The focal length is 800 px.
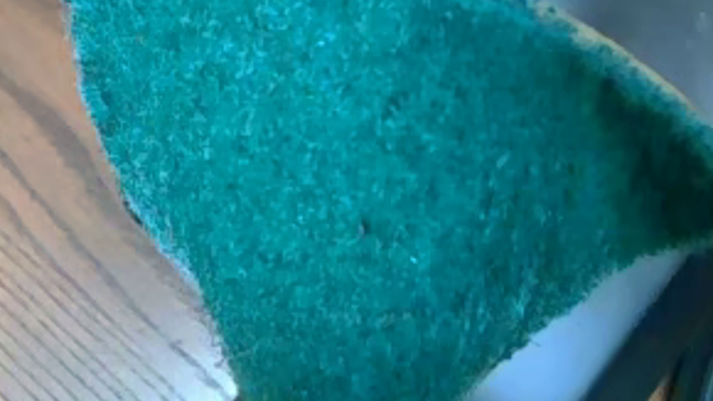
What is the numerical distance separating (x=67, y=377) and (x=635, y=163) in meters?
0.295

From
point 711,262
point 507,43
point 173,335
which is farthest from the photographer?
point 173,335

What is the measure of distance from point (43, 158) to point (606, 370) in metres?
0.232

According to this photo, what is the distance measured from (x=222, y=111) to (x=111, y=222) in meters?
0.269

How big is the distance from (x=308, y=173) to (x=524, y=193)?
0.017 metres

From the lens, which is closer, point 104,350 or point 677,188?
point 677,188

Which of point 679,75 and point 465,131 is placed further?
point 679,75

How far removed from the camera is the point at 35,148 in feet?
1.070

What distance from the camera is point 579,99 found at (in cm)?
6.3

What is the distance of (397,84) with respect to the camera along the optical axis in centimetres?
6.2

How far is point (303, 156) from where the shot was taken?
0.213 feet

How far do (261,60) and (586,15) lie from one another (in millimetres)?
259

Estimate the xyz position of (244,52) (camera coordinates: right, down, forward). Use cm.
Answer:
(-0.9, -1.2, 6.3)

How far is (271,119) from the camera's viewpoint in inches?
2.54

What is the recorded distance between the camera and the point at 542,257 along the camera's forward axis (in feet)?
0.220

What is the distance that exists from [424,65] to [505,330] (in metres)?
0.024

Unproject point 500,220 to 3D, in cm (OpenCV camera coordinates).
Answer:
(1.2, 0.1, 6.5)

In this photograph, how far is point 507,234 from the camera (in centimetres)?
6.6

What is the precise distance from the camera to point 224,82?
0.064 metres

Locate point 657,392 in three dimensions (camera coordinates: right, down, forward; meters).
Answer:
(0.105, 0.066, 0.287)

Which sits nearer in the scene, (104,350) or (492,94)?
(492,94)

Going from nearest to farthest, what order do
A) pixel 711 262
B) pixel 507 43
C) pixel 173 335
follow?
1. pixel 507 43
2. pixel 711 262
3. pixel 173 335

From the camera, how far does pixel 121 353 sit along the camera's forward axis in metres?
0.315
